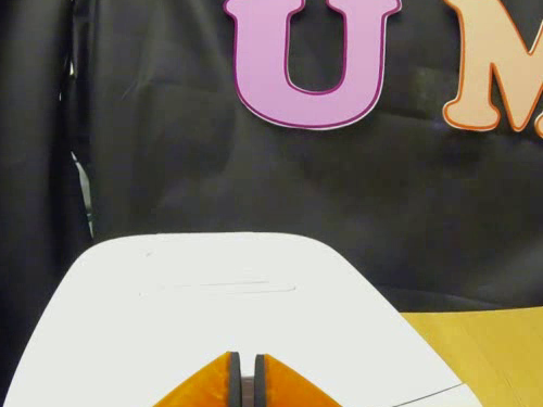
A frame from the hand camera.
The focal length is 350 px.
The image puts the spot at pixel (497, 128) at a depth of 547 mm.
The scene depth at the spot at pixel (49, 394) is 119 mm.
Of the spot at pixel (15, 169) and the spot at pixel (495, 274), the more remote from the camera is the spot at pixel (495, 274).
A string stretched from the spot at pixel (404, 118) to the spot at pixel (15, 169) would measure 693 mm.
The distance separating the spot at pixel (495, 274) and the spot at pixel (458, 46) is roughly 523 mm.
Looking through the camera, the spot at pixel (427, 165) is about 597 mm away.
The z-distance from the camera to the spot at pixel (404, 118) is 582 mm.
